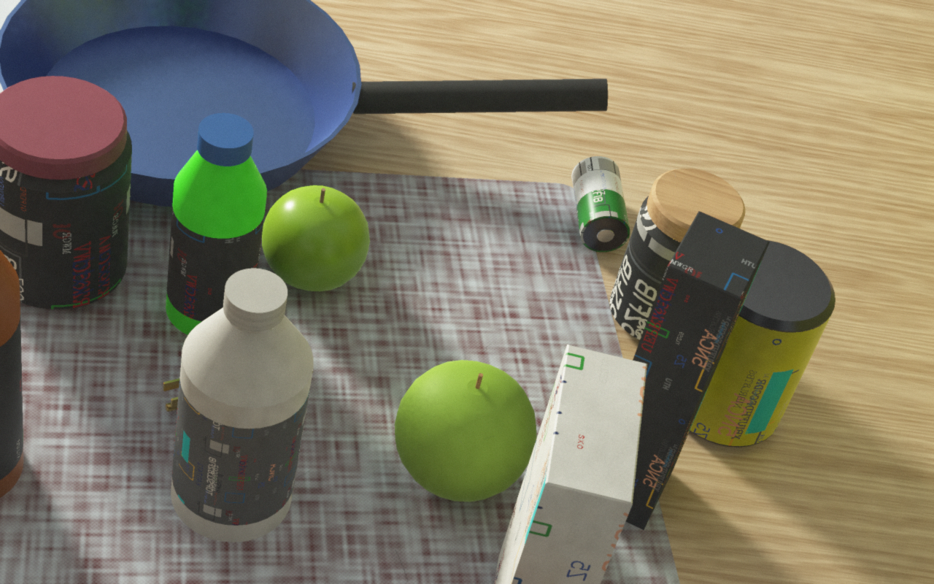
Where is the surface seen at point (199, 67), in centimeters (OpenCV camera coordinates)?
(-18.8, -15.8, 113.6)

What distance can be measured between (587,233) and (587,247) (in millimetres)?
12

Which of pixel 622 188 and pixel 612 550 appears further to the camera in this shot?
pixel 622 188

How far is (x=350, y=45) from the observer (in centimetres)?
111.7

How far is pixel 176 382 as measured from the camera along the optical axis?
903 mm

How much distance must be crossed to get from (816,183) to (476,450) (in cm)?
43.3

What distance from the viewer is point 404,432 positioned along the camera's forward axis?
87.8cm

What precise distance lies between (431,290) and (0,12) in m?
1.763

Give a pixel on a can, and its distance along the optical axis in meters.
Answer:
(766, 350), 0.912 meters

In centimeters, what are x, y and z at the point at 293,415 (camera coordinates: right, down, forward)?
(-8.7, 6.2, 81.0)

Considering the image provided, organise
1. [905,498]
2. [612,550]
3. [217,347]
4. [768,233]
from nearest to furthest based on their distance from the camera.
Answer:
[612,550] → [217,347] → [905,498] → [768,233]

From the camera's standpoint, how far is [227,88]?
112.5 cm

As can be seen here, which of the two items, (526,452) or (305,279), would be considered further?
(305,279)

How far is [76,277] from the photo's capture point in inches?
36.86

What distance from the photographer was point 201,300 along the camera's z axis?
3.081 feet

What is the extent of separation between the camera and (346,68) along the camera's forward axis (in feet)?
3.642

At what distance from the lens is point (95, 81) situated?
1106 mm

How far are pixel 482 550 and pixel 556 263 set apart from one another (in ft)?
0.799
